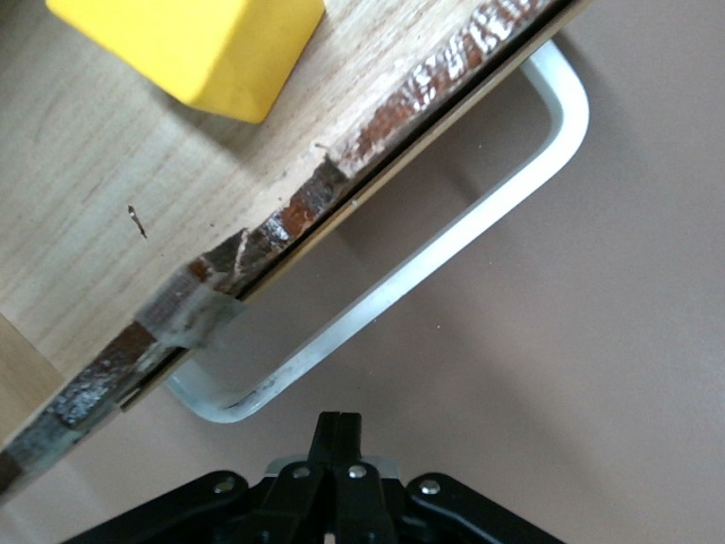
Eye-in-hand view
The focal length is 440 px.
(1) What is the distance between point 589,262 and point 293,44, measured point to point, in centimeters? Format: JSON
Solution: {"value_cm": 21.3}
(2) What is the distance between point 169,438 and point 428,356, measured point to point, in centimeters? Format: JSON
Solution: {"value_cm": 22.1}
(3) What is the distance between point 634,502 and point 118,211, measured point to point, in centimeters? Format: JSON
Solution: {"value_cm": 35.4}
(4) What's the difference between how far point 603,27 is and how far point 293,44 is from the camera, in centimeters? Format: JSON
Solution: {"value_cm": 9.4}
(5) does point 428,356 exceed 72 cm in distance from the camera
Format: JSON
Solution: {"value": false}
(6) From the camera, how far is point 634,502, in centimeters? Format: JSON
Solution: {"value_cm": 29.2}
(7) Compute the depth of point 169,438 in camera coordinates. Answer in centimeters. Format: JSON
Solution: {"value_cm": 35.2}
